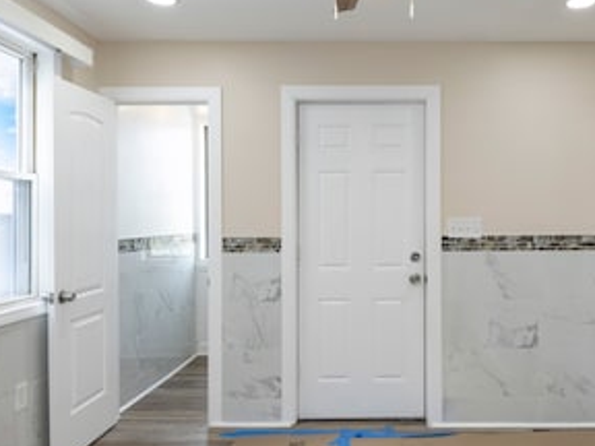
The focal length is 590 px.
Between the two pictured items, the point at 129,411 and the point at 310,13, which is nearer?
the point at 310,13

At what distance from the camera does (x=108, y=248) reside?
141 inches

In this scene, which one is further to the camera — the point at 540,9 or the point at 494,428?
the point at 494,428

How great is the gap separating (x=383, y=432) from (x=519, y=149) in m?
1.89

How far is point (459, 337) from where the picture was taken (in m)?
3.51

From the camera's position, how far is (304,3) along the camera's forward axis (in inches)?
117

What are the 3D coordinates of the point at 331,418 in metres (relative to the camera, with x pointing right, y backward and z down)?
(0.23, -3.72, 1.22)

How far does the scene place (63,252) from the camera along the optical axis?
10.4ft

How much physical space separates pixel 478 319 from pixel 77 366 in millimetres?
2263

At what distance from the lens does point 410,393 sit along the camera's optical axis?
12.0 ft

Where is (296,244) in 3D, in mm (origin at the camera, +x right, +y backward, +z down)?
(14, -3704, 133)

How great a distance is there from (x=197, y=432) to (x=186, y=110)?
2.81 metres

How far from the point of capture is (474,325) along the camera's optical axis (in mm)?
3498

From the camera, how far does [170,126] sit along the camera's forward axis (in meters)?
5.07

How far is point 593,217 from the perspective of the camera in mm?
3417

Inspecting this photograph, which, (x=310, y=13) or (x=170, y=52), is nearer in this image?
(x=310, y=13)

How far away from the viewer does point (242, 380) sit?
365 centimetres

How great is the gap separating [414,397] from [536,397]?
0.74 metres

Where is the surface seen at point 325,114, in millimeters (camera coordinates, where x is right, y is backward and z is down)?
(193, -3709, -682)

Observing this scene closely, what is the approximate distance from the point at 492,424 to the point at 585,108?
201 centimetres

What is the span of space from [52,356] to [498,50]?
3.00m
